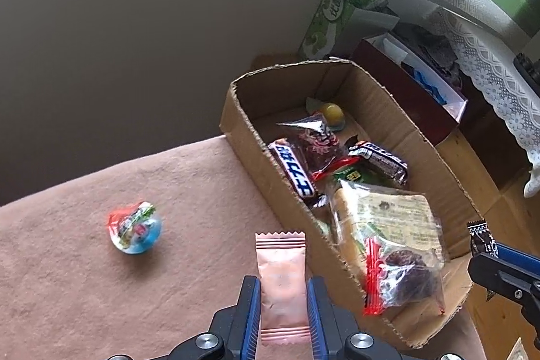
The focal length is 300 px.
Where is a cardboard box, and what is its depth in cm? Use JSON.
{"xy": [242, 130], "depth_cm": 22.9}
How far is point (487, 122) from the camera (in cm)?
107.4
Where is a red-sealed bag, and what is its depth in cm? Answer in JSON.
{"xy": [400, 278], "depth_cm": 18.1}
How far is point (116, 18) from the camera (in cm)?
42.6
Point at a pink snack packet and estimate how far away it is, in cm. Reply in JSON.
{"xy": [280, 274], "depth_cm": 12.5}
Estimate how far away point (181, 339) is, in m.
0.189
